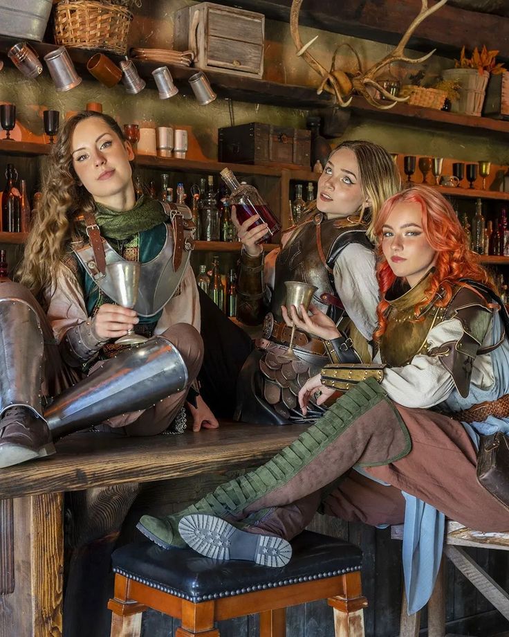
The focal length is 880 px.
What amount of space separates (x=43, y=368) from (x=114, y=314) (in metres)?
0.22

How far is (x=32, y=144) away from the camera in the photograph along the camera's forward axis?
3.66 meters

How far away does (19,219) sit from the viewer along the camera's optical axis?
3.77 m

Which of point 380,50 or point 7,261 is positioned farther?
point 380,50

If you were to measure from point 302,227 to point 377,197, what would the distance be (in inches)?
10.5

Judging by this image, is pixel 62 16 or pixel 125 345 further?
pixel 62 16

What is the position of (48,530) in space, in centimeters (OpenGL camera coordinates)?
(-44, -46, -188)

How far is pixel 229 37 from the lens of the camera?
4.12 m

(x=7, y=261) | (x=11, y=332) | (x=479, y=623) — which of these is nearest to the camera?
(x=11, y=332)

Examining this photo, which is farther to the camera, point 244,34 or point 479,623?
point 244,34

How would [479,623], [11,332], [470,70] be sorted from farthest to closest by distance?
[470,70] → [479,623] → [11,332]

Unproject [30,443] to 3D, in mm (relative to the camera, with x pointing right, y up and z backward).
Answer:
(-473, -264, -1857)

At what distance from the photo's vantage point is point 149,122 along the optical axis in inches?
171

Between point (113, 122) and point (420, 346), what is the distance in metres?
1.11

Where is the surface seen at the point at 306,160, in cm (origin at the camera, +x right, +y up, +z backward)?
(26, 81, -451)

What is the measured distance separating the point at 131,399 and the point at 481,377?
3.05ft

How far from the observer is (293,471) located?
208 centimetres

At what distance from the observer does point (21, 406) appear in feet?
6.35

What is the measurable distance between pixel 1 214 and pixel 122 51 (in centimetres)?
86

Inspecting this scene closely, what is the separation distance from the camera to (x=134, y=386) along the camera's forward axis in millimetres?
2129

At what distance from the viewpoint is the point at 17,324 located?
2.03 meters

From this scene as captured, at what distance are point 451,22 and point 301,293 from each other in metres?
3.25

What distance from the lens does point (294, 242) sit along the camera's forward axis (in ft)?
9.29
